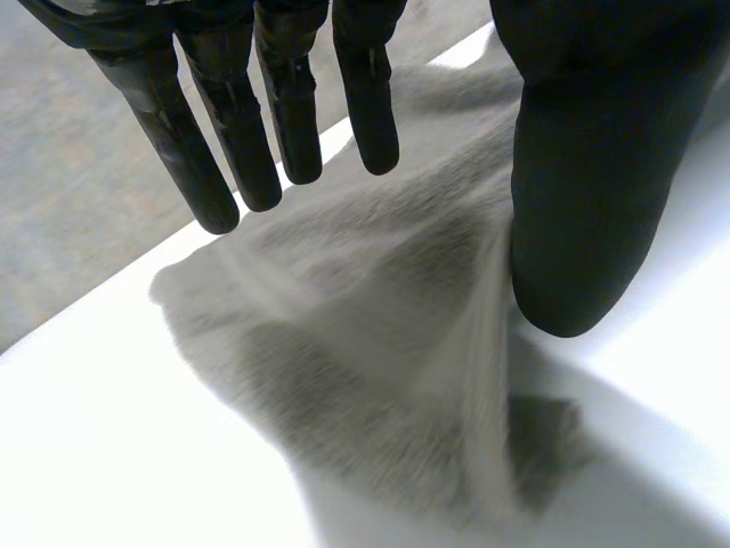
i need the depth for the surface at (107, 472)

about 12.9in

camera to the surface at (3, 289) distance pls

about 22.2in

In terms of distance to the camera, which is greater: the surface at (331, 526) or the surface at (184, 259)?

the surface at (184, 259)

